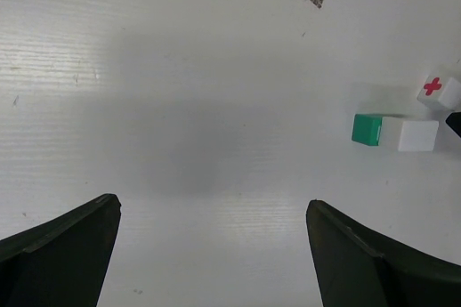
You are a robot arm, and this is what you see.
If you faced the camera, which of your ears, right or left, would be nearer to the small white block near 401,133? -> Left.
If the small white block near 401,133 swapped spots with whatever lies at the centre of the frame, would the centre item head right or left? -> Right.
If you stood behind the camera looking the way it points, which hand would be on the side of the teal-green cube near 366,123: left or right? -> Right.
